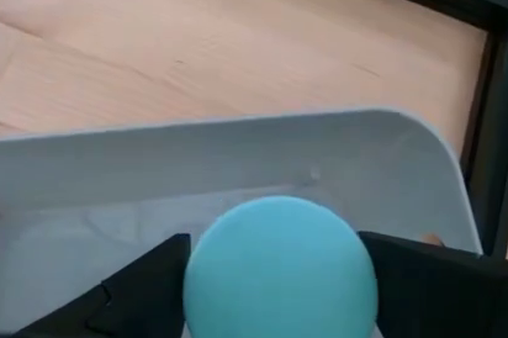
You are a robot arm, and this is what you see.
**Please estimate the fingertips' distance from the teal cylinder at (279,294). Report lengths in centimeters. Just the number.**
2.3

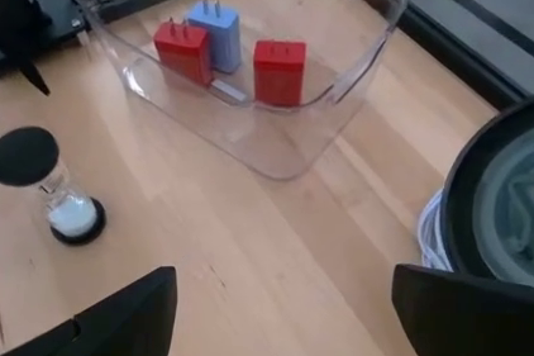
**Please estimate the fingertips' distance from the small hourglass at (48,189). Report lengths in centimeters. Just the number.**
23.6

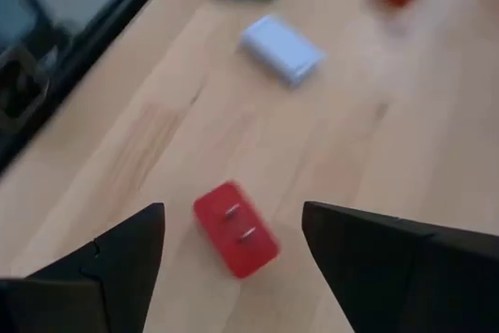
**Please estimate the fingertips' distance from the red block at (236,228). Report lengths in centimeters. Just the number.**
4.6

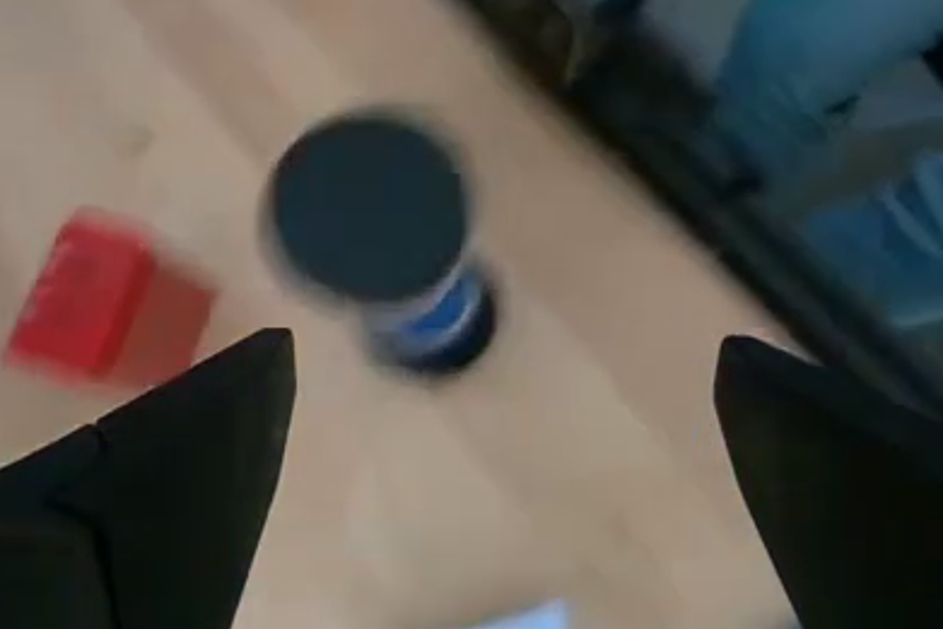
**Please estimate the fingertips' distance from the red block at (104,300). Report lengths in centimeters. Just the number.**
14.9

